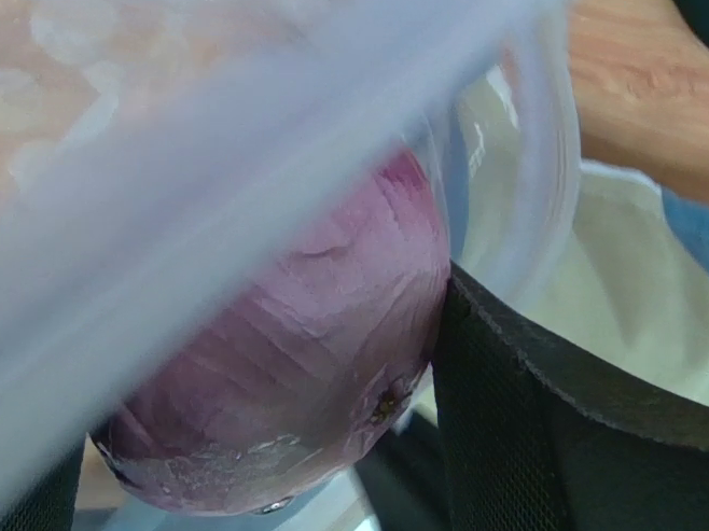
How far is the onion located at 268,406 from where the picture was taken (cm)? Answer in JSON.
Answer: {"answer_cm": 10.6}
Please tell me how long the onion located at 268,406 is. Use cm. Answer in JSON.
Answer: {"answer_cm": 6.6}
